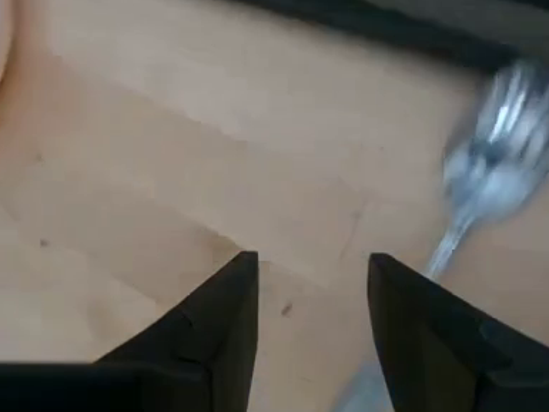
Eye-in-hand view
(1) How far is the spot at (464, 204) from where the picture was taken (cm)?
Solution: About 18.0 centimeters.
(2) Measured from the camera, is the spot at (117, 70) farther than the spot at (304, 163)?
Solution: Yes.
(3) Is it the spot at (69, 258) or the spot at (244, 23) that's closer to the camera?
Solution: The spot at (244, 23).
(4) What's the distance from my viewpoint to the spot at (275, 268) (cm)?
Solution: About 21.2 centimeters.
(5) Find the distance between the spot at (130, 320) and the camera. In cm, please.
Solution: About 24.1 centimeters.
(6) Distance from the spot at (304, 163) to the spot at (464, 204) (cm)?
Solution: About 7.0 centimeters.
